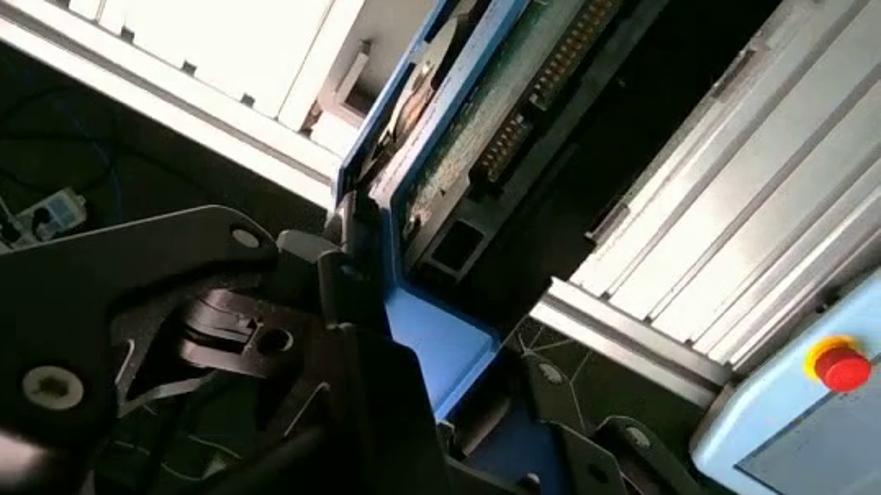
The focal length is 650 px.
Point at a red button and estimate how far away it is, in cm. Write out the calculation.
Location: (842, 369)
Edges: (826, 352), (859, 385)
Size in the image = √((859 - 826)² + (385 - 352)²) = 47 px
Actual size ≈ 3.0 cm
Distance = focal length × actual size / size in the image = 650 × 3.0 / 47 = 41.5 cm
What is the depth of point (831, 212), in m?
0.424
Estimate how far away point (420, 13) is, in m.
0.365
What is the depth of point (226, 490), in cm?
7.2
